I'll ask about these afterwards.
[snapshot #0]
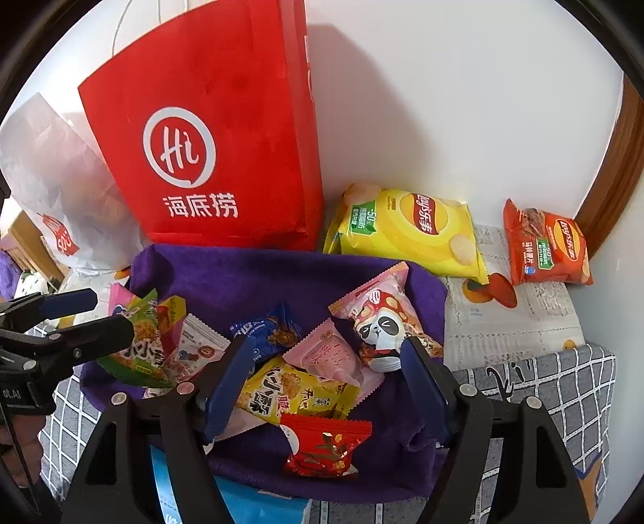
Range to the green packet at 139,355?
12.5 cm

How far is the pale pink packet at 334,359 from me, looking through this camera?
18.8 cm

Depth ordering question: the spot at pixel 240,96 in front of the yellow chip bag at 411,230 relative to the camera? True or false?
true

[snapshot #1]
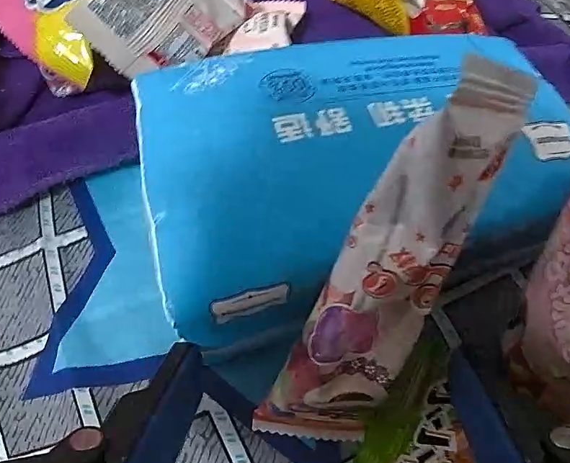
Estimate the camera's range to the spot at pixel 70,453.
6.9 cm

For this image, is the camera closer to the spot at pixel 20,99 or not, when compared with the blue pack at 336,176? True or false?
false

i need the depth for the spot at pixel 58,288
15.1 cm

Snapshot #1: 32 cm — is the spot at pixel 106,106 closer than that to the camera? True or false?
true

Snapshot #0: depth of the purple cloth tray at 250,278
25.9 cm

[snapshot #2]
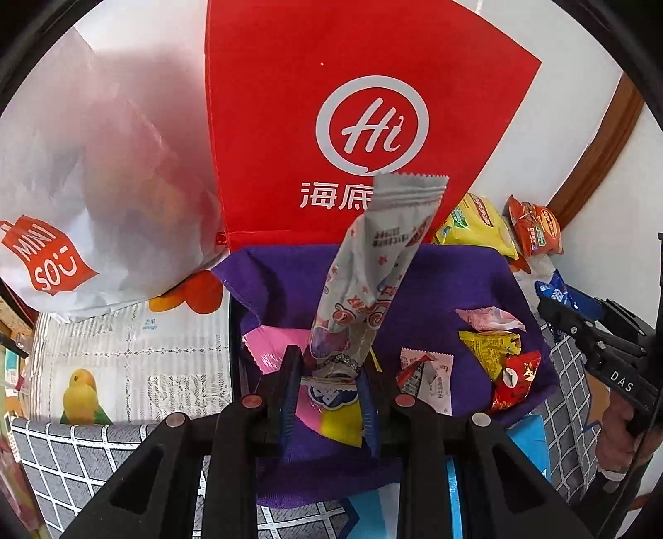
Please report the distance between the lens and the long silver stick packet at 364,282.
7.7 cm

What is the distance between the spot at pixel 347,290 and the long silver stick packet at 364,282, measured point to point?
0.7 cm

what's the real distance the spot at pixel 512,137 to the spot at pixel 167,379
54.0 cm

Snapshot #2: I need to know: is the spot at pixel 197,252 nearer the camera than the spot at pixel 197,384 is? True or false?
false

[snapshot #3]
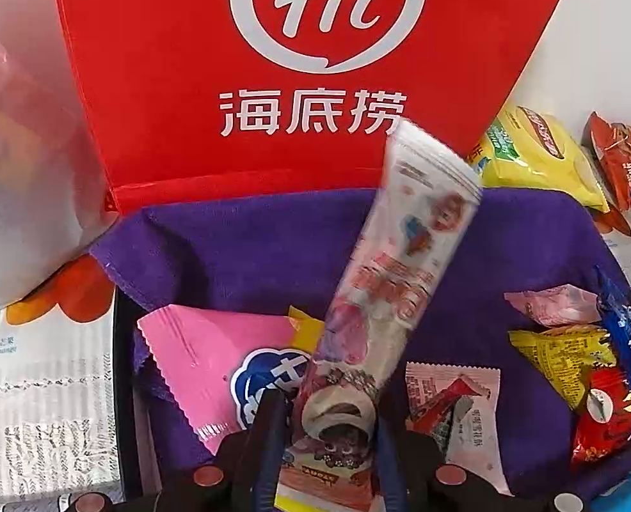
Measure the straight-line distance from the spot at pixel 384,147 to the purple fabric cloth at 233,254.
10.7 cm

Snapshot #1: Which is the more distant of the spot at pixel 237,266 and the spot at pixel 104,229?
the spot at pixel 104,229

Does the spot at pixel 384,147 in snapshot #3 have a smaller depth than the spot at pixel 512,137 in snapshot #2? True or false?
true

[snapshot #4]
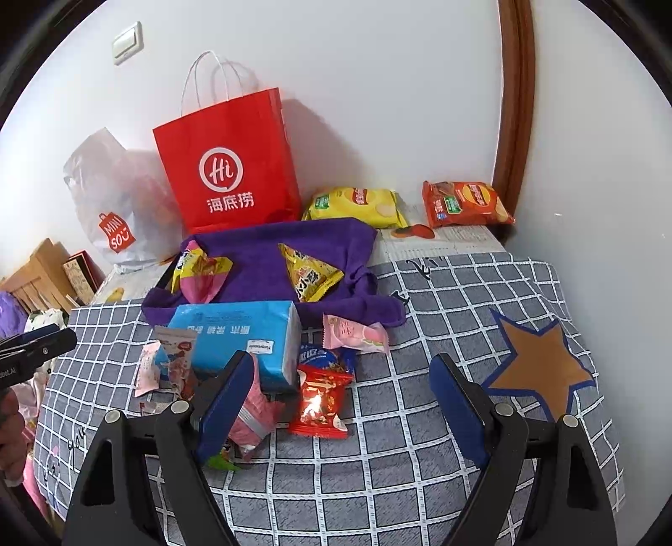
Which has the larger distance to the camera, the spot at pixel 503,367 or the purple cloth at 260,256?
the purple cloth at 260,256

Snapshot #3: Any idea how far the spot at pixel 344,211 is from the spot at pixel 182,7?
14.8 cm

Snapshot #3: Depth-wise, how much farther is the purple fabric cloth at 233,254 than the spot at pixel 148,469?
8.6 cm

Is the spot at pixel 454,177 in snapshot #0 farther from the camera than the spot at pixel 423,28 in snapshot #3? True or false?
true

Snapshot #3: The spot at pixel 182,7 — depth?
13.0 cm

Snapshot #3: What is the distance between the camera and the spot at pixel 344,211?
23.6 cm

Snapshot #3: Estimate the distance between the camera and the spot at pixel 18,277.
18.5 cm

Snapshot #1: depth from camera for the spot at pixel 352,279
8.6 cm

